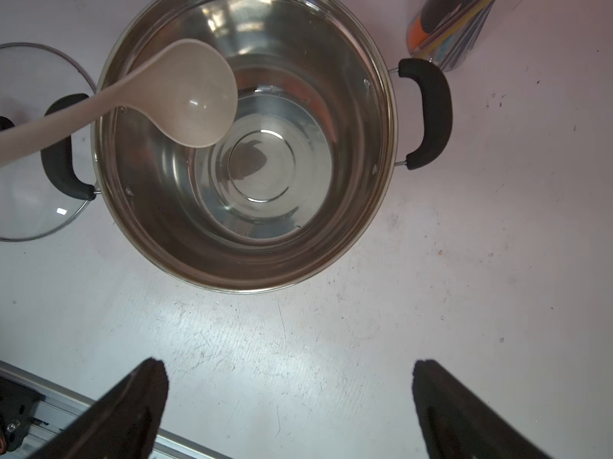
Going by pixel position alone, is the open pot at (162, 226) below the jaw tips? No
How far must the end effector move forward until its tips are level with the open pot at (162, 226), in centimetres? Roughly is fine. About 17 cm
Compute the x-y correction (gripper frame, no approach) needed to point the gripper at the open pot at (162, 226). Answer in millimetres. 133 mm left, 24 mm down
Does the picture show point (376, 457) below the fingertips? Yes
